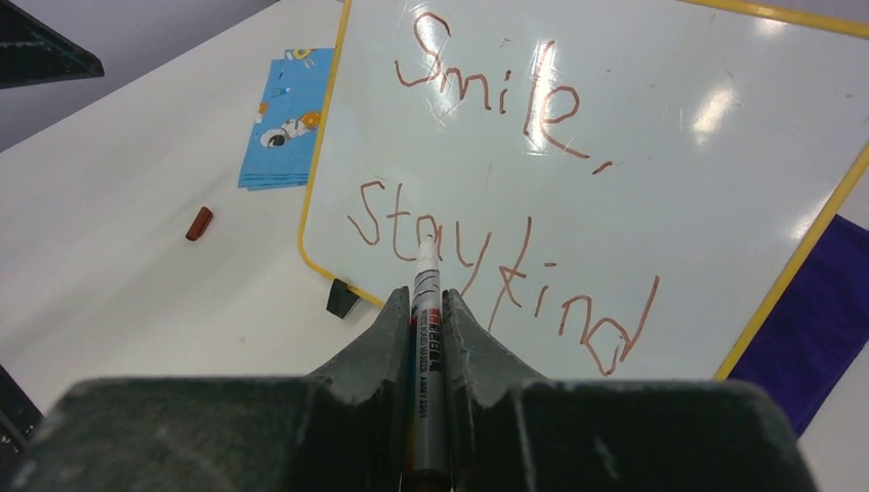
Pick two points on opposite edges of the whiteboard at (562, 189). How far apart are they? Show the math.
Real span ≈ 36.8 cm
Opposite edges: (307, 189), (850, 189)
Span in pixels = 850 - 307 = 543 px
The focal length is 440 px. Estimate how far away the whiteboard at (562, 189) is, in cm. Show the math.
Depth = focal length × real span / span in pixels = 440 × 36.8 / 543 = 29.8 cm
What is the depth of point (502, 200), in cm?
31.6
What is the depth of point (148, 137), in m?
0.593
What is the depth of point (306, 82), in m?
0.638
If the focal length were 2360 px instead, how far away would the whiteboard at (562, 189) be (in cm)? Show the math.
Depth = focal length × real span / span in pixels = 2360 × 36.8 / 543 = 159.9 cm
